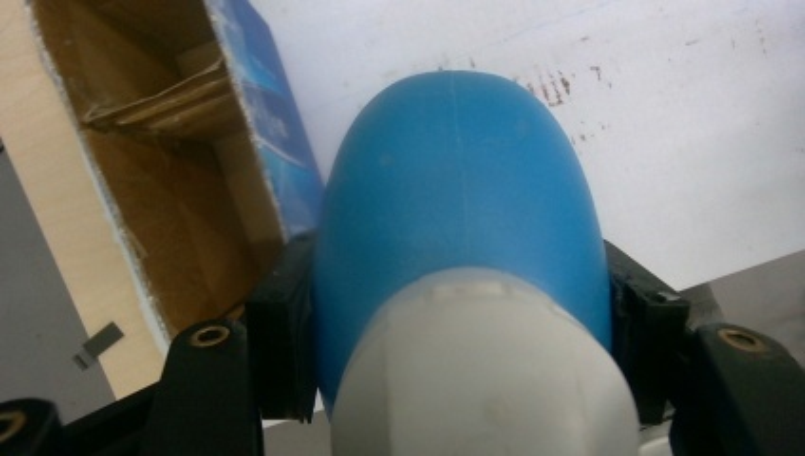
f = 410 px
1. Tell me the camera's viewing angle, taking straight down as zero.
7 deg
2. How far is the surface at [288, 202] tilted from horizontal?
90 deg
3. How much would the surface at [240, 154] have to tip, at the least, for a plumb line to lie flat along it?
85 deg
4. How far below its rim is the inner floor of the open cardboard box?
163 millimeters
